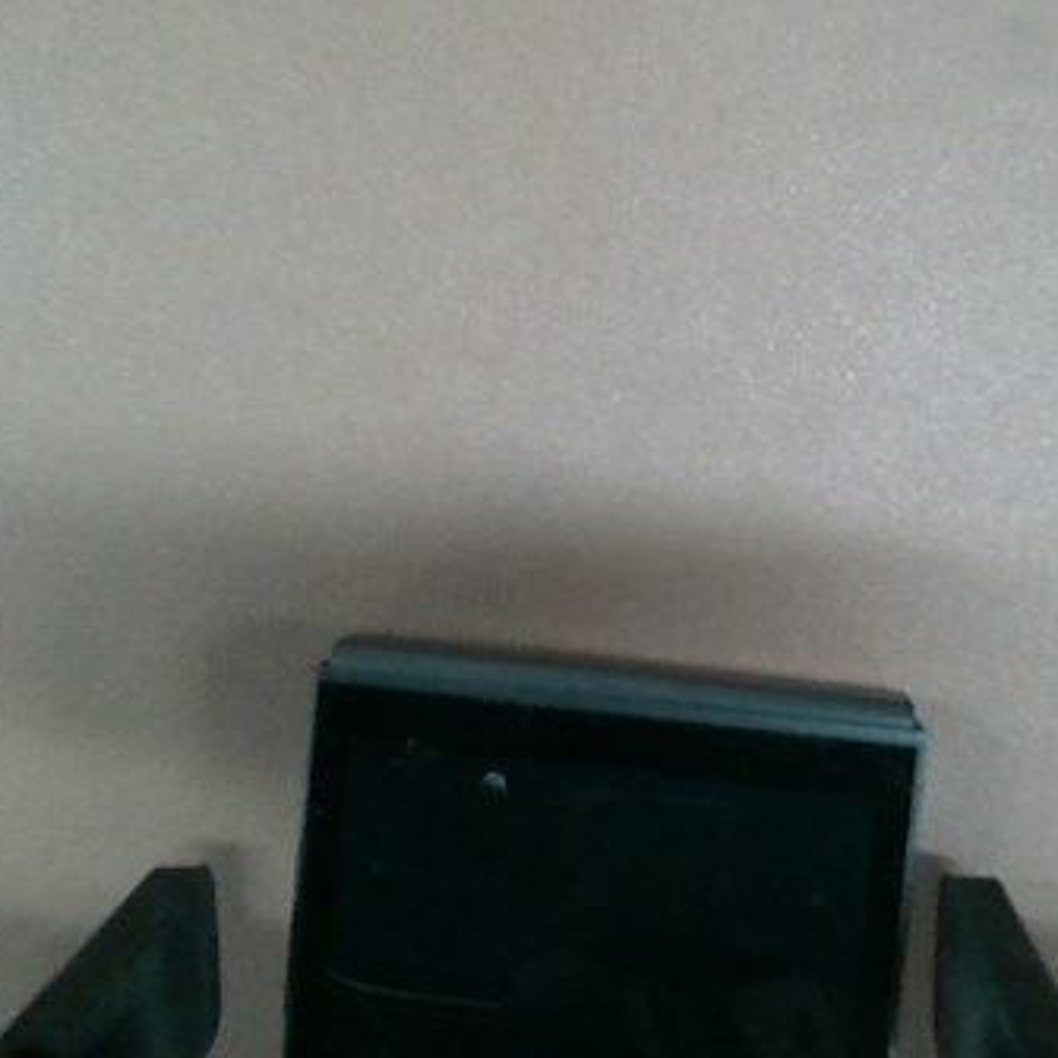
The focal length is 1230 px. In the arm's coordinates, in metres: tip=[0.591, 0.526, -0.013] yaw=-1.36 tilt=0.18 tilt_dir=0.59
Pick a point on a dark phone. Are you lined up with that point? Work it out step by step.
Dark phone: at (598, 942)
Going straight down, the gripper lands at: (587, 901)
Gap right in the image: about 0.005 m
Gap up in the image: about 0.003 m
Image right, in the arm's axes = (cos(yaw), sin(yaw)) = (cos(-1.36), sin(-1.36)) = (0.209, -0.978)
Image up, in the arm's axes = (-sin(yaw), cos(yaw)) = (0.978, 0.209)
Move = gap right * image right + gap up * image up = 0.005 * (0.209, -0.978) + 0.003 * (0.978, 0.209) = (0.004, -0.004) m
Goal = tip + move = (0.591, 0.526) + (0.004, -0.004) = (0.595, 0.522) m
Length of the move = sqrt(0.004^2 + (-0.004)^2) = 0.006 m
Lined up (within 0.02 m)? 0.006 < 0.02, so yes
